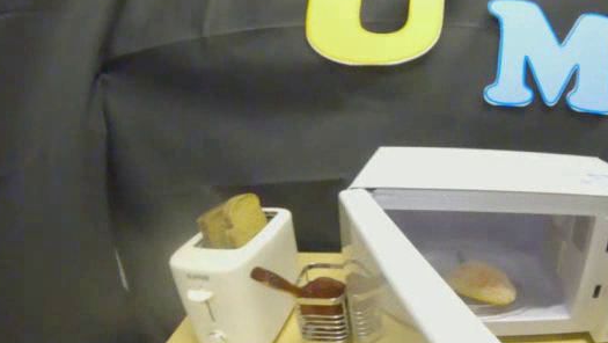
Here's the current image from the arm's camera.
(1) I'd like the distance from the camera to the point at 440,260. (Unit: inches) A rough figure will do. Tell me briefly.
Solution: I'd estimate 23 inches.
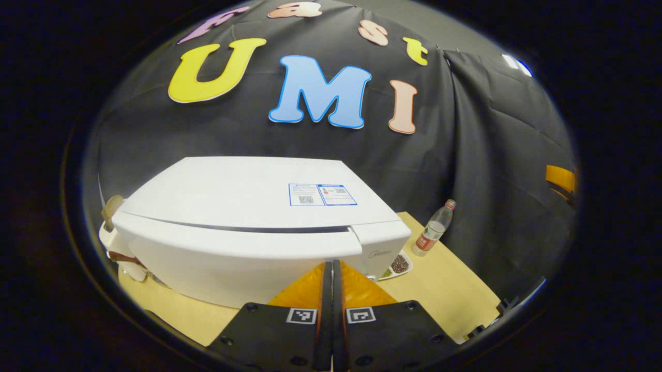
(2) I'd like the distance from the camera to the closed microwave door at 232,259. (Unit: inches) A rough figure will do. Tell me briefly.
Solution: I'd estimate 5 inches.
